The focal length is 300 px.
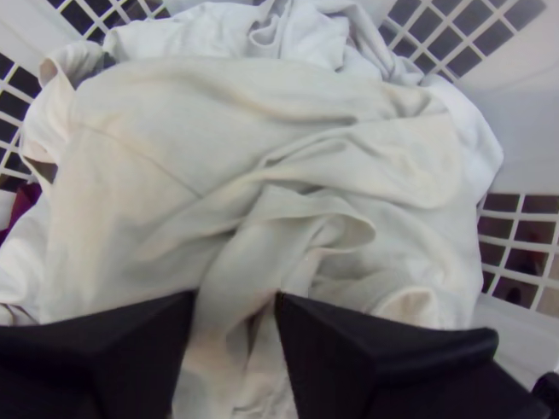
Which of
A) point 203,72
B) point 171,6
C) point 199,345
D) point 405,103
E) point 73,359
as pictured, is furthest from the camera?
point 171,6

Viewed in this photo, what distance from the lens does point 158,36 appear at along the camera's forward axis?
0.166 metres

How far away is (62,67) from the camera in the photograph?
0.129 metres

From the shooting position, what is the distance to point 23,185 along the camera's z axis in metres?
0.181

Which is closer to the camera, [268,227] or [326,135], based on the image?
[268,227]

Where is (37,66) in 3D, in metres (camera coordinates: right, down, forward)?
(-0.166, -0.108, 0.138)

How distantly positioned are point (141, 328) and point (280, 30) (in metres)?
0.188

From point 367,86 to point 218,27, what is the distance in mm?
107

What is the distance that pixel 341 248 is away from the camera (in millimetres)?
124

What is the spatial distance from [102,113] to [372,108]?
144mm

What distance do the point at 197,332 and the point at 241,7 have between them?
0.229m

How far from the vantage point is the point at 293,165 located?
0.129 meters

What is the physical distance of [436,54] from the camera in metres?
0.190

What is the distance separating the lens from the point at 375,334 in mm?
59

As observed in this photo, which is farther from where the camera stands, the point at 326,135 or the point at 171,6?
the point at 171,6

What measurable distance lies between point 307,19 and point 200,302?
18.6cm

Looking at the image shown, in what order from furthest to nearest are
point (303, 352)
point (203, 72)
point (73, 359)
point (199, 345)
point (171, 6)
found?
point (171, 6) > point (203, 72) > point (199, 345) > point (303, 352) > point (73, 359)

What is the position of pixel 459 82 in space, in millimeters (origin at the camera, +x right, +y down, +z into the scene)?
(155, -105, 196)

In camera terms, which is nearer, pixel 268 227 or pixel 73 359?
pixel 73 359

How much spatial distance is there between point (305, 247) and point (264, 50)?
0.130 metres

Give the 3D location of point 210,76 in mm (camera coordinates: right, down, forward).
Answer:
(-32, -67, 134)

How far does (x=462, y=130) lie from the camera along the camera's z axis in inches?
7.18

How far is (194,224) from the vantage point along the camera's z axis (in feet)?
0.389
